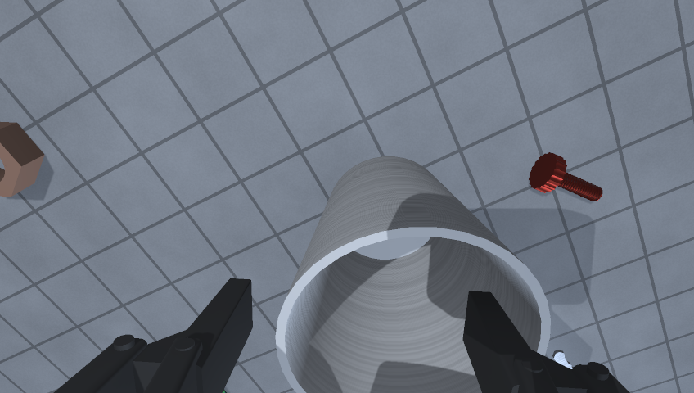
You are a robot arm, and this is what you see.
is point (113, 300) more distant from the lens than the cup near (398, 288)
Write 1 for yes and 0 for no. 1
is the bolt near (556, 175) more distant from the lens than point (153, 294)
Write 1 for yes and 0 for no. 0
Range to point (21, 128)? 20.4 centimeters
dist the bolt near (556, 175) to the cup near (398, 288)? 9.3 centimeters
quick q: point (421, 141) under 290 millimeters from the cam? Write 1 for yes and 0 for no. 1
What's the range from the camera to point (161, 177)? 21.6 centimeters
